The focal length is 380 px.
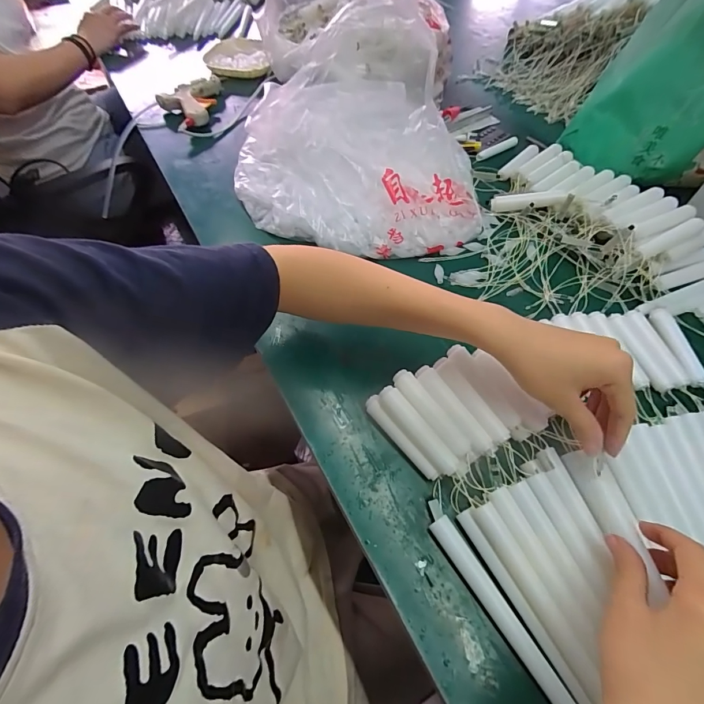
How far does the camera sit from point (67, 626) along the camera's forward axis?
0.15 m

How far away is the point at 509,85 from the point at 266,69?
47.8 cm

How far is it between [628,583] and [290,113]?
0.59 meters

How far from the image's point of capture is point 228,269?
29.1 cm

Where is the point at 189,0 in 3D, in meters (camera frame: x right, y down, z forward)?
(-0.378, -0.819, 0.887)

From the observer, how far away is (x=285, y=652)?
0.35 metres

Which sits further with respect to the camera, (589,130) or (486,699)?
(589,130)

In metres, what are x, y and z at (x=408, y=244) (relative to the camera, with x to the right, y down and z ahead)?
(0.071, -0.135, 0.480)

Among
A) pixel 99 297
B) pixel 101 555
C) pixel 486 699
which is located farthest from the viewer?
pixel 486 699

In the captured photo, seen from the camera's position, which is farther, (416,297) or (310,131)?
(310,131)

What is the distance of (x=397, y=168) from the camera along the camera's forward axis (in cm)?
49.0

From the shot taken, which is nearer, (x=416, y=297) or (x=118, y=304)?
(x=118, y=304)

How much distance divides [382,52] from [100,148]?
32.22 inches

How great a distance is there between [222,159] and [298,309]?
0.41 meters

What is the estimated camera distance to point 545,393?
0.944 ft

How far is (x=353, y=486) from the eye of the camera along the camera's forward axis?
1.076 ft

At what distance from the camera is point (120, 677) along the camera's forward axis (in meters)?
0.17

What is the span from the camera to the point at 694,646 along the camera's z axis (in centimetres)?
18.1

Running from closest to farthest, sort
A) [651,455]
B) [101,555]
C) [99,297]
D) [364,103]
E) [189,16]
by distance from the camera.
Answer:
[101,555] → [99,297] → [651,455] → [364,103] → [189,16]

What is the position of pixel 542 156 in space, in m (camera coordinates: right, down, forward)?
(0.276, -0.283, 0.552)

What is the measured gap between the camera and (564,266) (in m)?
0.47

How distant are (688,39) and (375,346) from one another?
473 mm

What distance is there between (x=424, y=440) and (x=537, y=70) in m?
0.81
